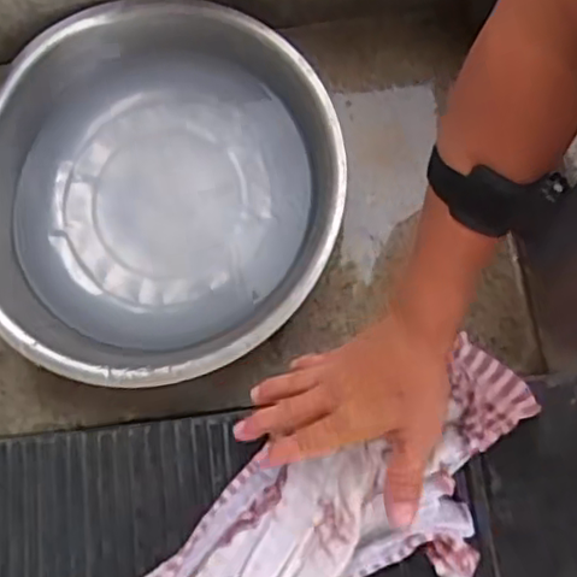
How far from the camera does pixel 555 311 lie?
61.5cm

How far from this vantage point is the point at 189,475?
0.560 metres

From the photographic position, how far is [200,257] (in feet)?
2.282

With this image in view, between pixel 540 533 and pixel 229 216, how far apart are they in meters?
0.366

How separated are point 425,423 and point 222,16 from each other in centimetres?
40.5

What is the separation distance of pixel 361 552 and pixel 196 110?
16.09 inches

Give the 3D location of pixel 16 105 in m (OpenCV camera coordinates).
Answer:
(-0.249, -0.168, 0.634)

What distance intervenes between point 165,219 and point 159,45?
0.558 ft

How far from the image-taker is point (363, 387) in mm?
470

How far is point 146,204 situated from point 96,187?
0.168 ft

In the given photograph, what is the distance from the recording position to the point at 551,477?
515 millimetres

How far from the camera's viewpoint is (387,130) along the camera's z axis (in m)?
0.714

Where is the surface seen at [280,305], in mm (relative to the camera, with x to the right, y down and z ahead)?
(-7, 9, 599)

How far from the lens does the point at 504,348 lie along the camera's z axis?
2.255 feet

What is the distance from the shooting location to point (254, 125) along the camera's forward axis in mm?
684

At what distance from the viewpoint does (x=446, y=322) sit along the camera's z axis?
1.441 feet

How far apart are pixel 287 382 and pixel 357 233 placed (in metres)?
0.218

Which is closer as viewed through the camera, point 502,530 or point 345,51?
point 502,530

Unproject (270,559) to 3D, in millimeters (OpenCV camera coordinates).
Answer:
(-12, 170, 521)
